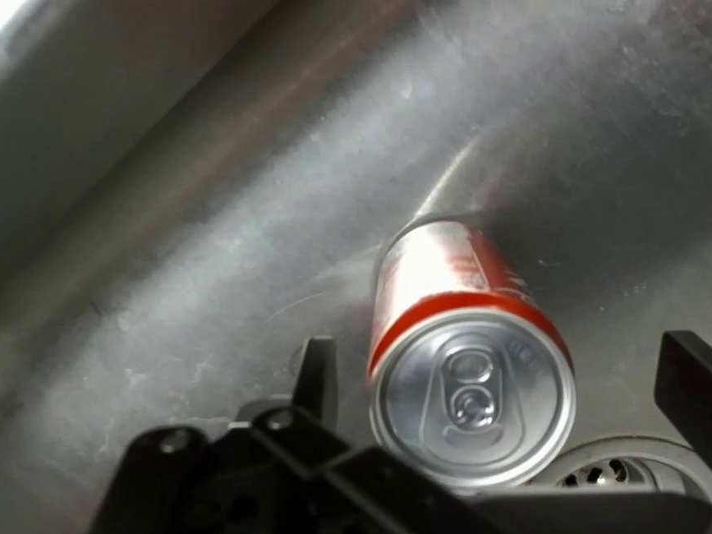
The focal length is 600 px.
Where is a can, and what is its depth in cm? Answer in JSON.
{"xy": [471, 384], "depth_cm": 15.7}
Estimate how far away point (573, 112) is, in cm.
22.5
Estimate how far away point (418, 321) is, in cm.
15.5
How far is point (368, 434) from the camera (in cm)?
26.6
